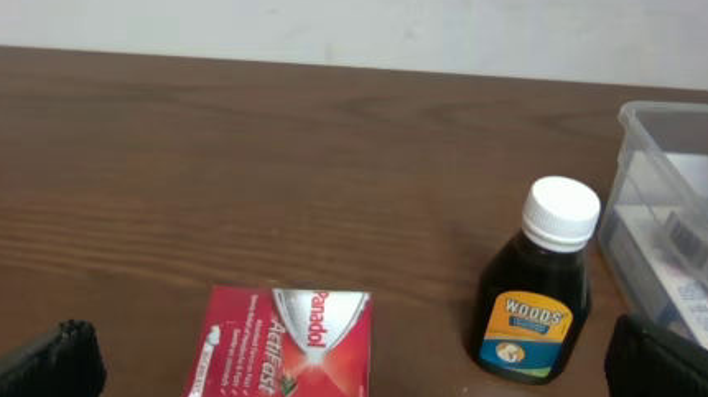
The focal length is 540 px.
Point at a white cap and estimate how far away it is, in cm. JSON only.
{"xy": [562, 206], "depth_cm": 22.9}
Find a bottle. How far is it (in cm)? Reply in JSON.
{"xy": [532, 292], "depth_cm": 24.6}
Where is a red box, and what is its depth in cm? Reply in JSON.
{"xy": [277, 392], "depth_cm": 23.8}
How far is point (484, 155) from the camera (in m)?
0.471
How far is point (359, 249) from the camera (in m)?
0.364
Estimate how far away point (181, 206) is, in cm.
39.7
